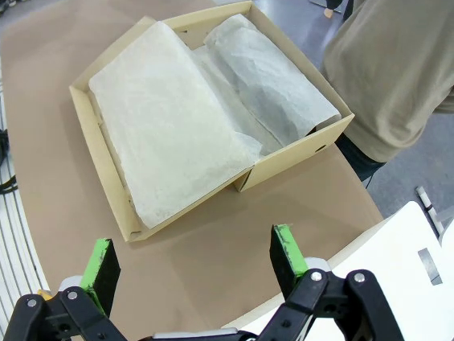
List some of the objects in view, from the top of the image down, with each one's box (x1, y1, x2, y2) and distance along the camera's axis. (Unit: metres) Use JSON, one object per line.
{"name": "open cardboard box", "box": [70, 2, 354, 241], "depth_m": 0.552}
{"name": "white tissue paper", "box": [204, 14, 341, 146], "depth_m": 0.491}
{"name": "white tissue paper", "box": [89, 23, 254, 228], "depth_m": 0.449}

